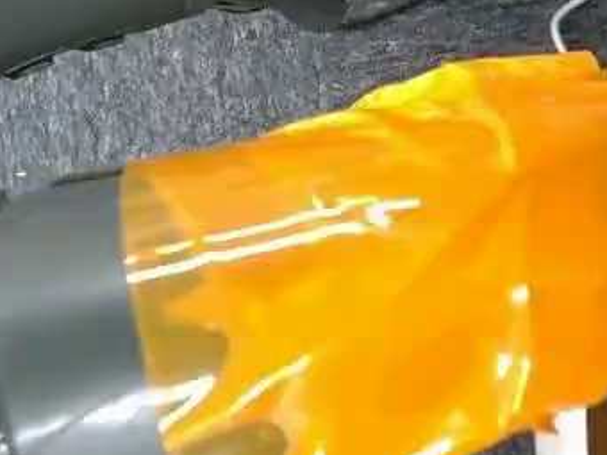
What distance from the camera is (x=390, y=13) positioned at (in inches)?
29.09

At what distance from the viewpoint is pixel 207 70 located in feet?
2.517

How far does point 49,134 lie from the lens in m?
0.783

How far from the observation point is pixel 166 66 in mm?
774

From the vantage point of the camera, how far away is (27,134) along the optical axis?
786 millimetres

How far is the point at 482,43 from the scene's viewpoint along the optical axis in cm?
72.2

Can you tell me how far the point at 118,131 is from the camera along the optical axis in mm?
775

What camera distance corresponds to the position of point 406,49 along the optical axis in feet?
2.411
